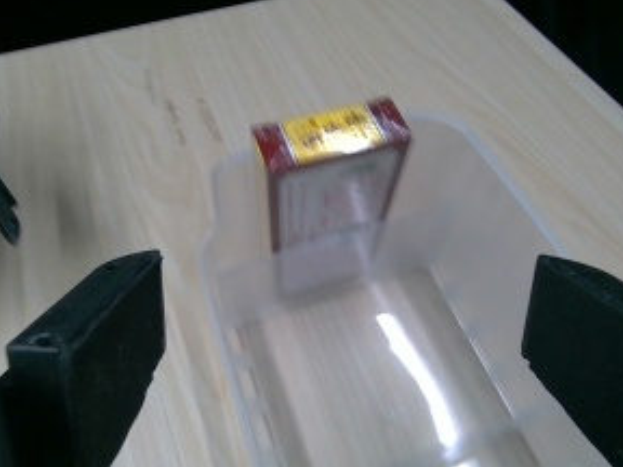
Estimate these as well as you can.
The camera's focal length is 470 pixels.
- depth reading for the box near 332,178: 7 in.
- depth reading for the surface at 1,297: 11 in.
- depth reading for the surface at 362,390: 10 in.
